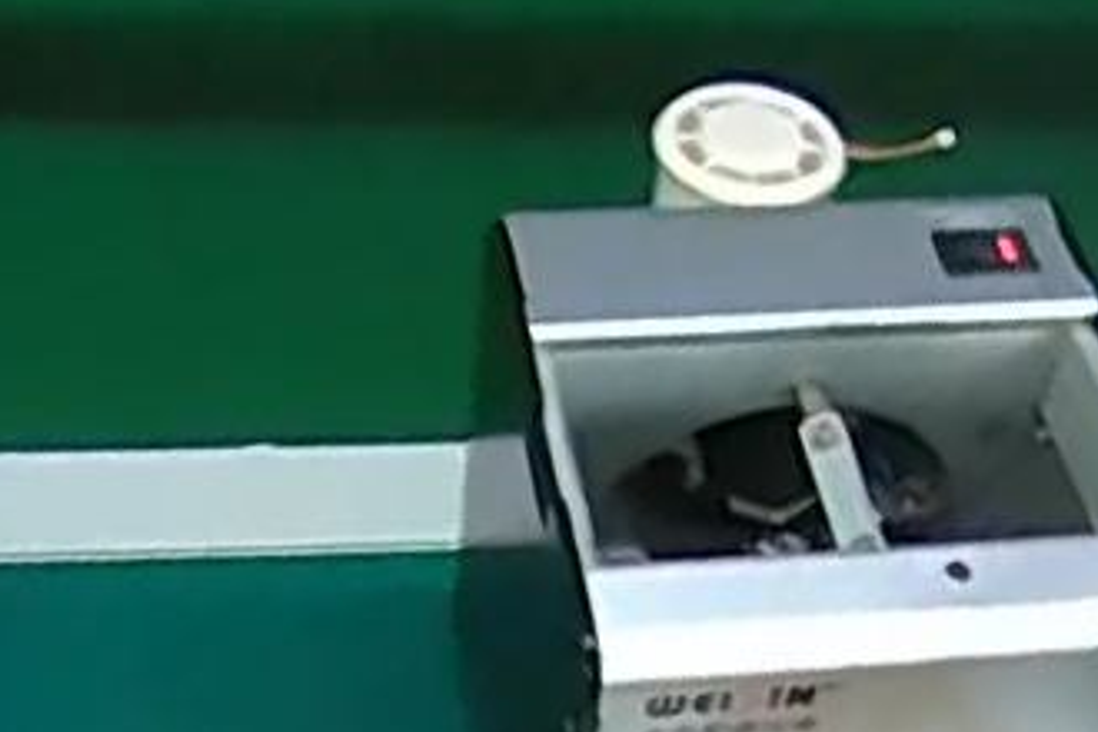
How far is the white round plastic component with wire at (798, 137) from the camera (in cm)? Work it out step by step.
Edges: (649, 143), (957, 143)
Real size ≈ 9.6 cm
Size in the image = 957 − 649 = 308 px
Focal length ≈ 1960 px
Distance from the camera = focal length × real size ÷ size in the image = 1960 × 9.6 ÷ 308 = 61.1 cm
